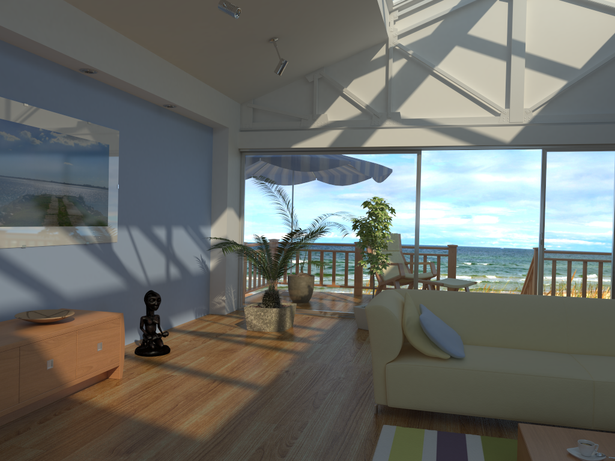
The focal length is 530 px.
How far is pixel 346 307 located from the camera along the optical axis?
20.8 feet

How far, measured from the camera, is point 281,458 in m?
2.51

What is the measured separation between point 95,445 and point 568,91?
18.1ft

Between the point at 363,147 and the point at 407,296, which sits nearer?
the point at 407,296

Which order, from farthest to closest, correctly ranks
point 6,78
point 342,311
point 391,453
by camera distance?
point 342,311, point 6,78, point 391,453

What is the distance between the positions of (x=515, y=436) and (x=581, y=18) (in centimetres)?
472

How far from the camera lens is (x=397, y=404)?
9.96ft

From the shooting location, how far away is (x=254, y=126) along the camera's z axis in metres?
6.53

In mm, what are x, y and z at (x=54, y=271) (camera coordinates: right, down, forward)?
(-1802, 293, 3799)

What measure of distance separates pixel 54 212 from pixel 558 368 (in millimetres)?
3391

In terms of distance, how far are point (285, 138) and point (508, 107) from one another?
8.32 feet

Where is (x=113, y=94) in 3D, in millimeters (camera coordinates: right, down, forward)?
(-1603, -1126, 4408)

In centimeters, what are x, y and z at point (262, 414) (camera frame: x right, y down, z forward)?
(-26, 107, 308)

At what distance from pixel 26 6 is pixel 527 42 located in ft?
16.0

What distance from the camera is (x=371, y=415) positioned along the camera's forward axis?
123 inches

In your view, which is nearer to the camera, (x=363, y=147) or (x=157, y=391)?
(x=157, y=391)

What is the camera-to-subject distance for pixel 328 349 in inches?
185

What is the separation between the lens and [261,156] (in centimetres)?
659

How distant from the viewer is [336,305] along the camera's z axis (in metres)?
6.37

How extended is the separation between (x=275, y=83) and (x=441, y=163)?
700 centimetres

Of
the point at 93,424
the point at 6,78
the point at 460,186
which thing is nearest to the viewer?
the point at 93,424

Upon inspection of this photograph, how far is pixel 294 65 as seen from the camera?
5.96 metres

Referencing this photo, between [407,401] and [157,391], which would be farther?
[157,391]
